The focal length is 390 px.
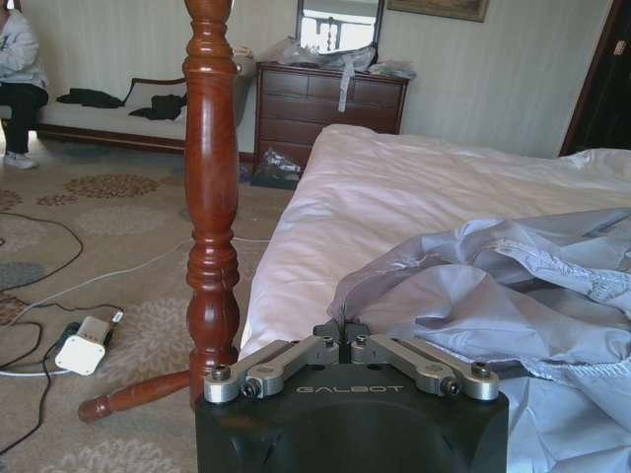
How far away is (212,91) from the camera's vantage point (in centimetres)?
62.8

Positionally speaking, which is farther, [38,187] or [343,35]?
[343,35]

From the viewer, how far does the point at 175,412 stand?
1.003 metres

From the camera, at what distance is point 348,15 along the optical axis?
3.222 metres

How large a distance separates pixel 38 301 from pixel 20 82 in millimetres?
2435

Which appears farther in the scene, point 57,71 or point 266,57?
point 57,71

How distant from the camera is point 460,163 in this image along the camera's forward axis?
1.248m

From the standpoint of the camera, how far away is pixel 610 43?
3.135 metres

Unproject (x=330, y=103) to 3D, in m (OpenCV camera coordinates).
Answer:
(0.108, -1.091, 3.073)

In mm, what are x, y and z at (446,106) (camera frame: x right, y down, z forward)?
(1169, -1222, 3506)

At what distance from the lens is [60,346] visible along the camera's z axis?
43.46 inches

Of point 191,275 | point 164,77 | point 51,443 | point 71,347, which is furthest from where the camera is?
point 164,77

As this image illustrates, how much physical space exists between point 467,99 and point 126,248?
3087 mm

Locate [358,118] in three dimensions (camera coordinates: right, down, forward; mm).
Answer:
(330, -983, 3102)

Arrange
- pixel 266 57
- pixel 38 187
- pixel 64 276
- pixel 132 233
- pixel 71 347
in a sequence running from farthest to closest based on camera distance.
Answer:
pixel 266 57, pixel 38 187, pixel 132 233, pixel 64 276, pixel 71 347

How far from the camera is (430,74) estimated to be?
3408 mm

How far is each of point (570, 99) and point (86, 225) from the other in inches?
154.05

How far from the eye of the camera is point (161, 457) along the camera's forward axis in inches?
34.87

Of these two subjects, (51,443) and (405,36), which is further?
(405,36)

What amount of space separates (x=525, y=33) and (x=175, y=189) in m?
3.130

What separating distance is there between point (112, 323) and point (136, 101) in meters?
2.832

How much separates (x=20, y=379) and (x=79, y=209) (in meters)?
1.396

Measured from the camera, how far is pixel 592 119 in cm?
333.4
